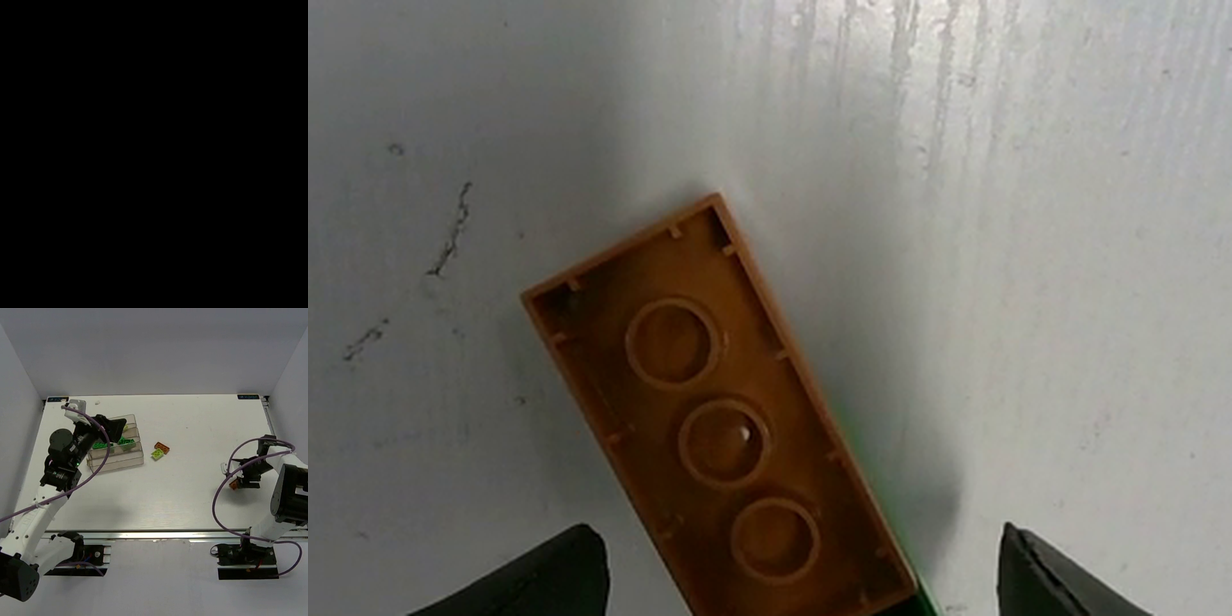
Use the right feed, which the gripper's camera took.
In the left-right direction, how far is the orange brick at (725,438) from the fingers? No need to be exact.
Just about 10 mm left.
